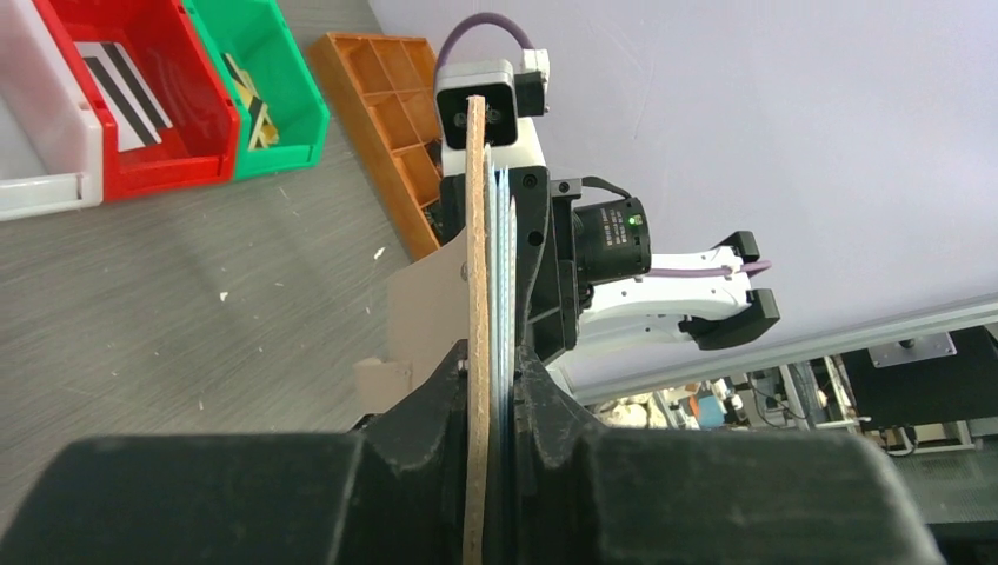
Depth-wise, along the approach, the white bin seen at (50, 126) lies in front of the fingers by 24.9cm.
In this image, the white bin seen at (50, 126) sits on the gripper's left.
